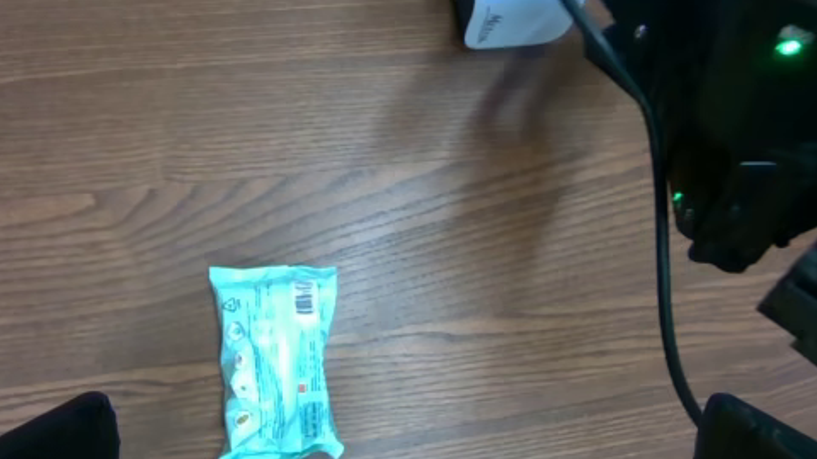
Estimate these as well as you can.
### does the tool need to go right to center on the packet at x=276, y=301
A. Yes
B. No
B.

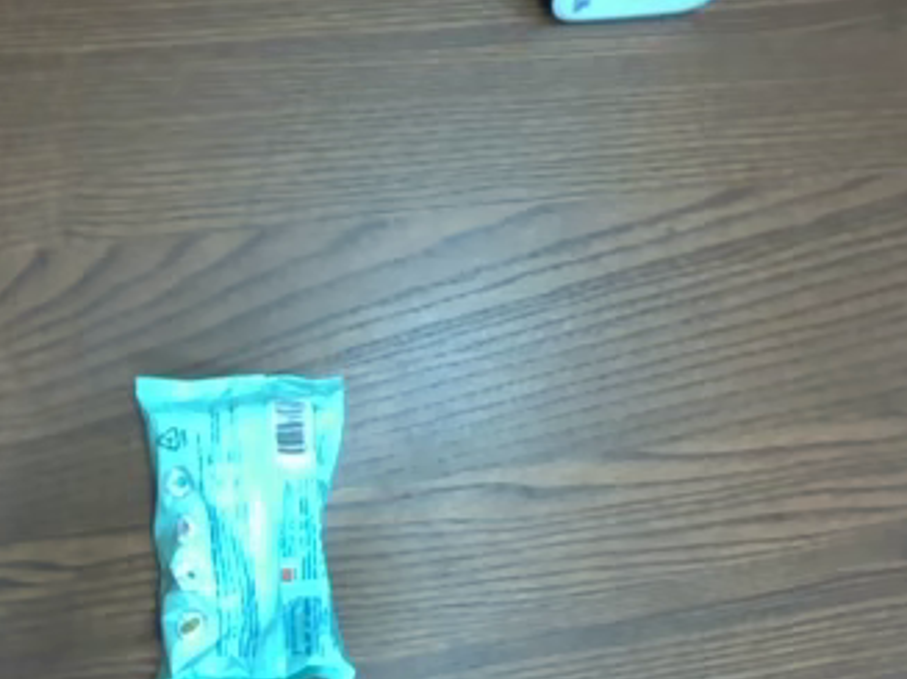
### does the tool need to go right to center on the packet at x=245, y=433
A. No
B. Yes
A.

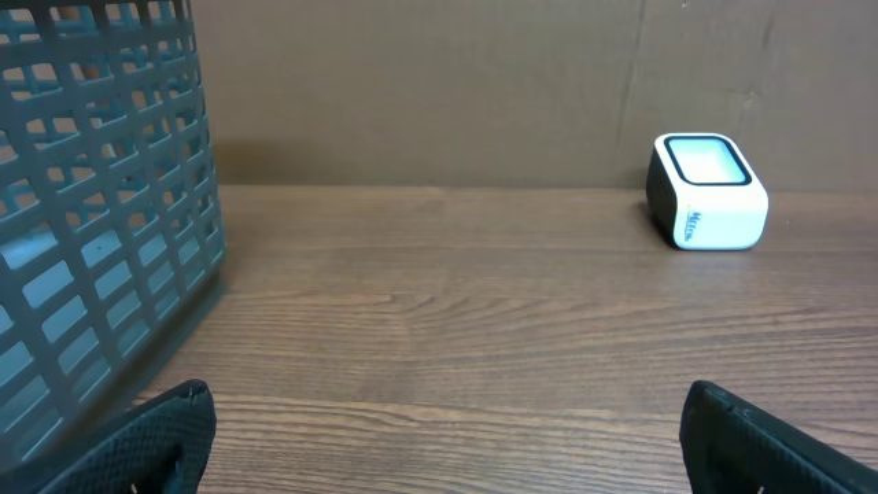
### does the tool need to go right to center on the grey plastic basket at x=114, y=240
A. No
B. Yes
A.

